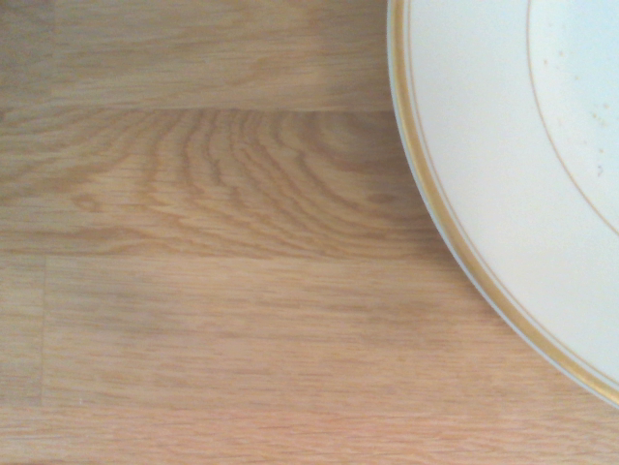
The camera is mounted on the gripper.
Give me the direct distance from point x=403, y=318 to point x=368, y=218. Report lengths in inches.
1.4 in
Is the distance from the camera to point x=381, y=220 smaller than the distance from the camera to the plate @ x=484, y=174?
no
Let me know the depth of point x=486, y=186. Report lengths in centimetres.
17.3 cm
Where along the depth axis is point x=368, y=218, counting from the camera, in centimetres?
20.1 cm
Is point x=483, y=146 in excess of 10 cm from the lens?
yes
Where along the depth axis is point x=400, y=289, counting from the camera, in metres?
0.200 m
